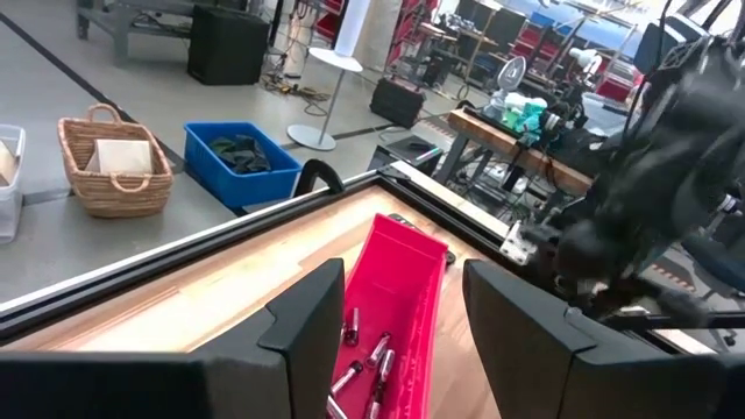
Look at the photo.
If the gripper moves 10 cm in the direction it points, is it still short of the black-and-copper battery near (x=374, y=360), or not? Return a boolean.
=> True
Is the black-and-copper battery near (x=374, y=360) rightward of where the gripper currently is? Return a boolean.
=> False
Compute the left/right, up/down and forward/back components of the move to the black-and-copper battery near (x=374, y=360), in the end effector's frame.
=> Left: 1.2 cm / down: 24.1 cm / forward: 24.0 cm
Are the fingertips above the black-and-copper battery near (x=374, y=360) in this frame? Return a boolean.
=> True
